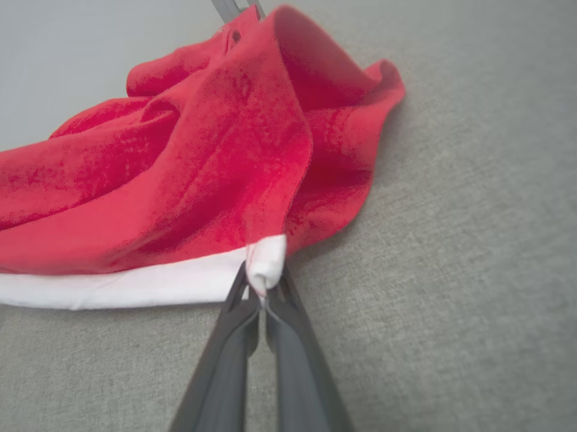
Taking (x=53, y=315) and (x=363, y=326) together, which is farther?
(x=53, y=315)

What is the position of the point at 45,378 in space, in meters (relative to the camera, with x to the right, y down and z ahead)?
(-0.144, 0.096, 0.151)

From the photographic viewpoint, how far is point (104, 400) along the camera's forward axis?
124 millimetres

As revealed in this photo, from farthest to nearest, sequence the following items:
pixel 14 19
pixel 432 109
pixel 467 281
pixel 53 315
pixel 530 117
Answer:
pixel 14 19, pixel 53 315, pixel 432 109, pixel 530 117, pixel 467 281

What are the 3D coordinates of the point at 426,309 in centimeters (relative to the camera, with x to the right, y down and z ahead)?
(4.2, 2.9, 9.2)

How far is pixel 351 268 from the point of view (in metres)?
0.11

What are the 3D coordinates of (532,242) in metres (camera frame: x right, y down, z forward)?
(0.070, 0.008, 0.091)

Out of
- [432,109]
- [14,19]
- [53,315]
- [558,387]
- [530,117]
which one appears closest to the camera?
[558,387]

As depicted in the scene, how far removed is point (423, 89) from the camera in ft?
0.48

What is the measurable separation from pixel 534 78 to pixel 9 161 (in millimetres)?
257

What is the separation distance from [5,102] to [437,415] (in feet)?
2.68

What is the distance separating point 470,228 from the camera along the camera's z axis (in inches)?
3.93

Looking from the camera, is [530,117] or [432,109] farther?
[432,109]

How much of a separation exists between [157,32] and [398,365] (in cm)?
63.9

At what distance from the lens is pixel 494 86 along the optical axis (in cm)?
12.9

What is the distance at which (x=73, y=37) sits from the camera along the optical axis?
1.662 feet

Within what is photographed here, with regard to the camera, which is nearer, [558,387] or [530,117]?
[558,387]

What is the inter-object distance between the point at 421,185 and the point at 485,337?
0.06 meters

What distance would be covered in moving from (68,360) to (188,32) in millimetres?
576

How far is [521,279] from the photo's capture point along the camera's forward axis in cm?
8.7

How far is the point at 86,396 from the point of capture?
130 millimetres

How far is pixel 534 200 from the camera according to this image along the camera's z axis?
0.316ft
